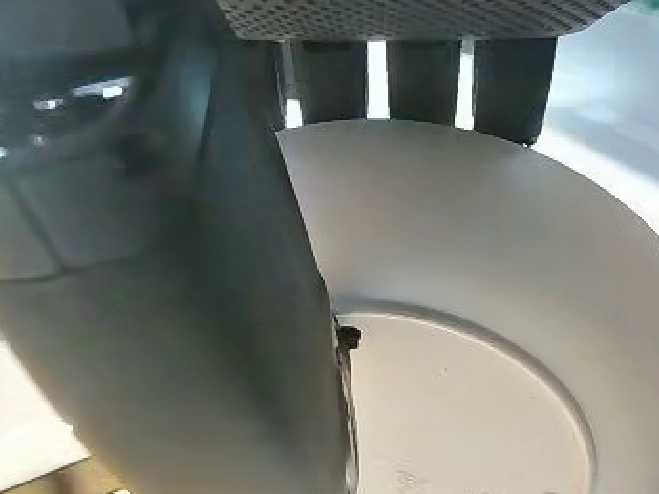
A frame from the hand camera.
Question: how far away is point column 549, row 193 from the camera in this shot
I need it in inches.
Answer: 3.9 inches

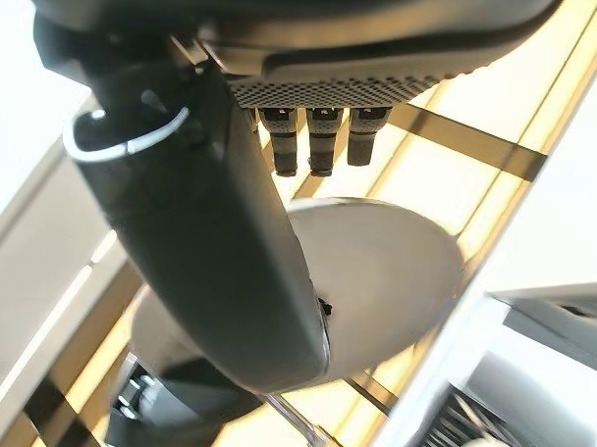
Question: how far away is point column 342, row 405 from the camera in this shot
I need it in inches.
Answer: 28.8 inches

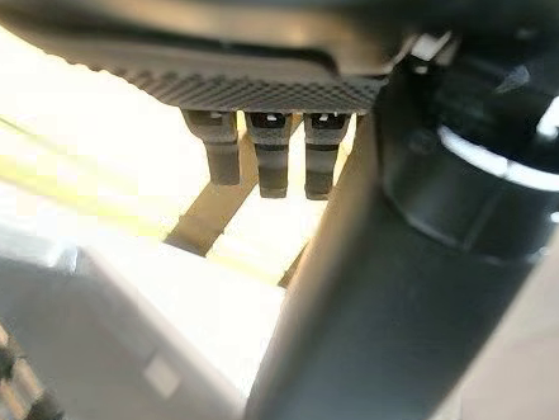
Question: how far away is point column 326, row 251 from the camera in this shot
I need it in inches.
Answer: 2.3 inches

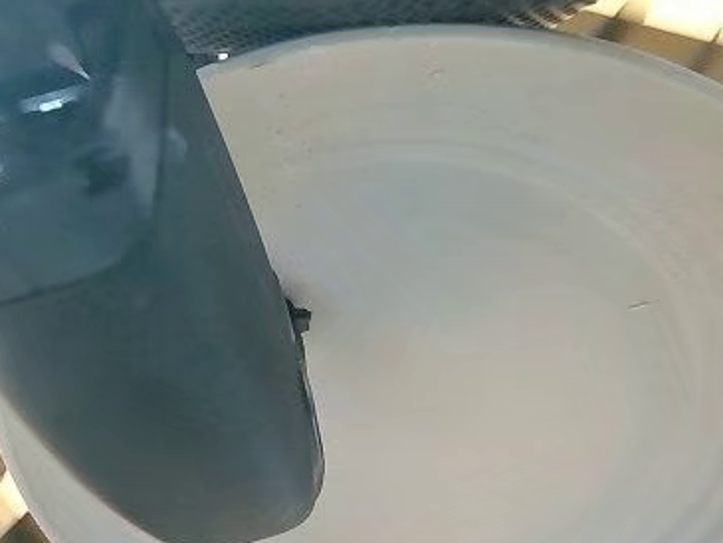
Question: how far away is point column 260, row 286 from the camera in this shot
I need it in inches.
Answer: 2.3 inches

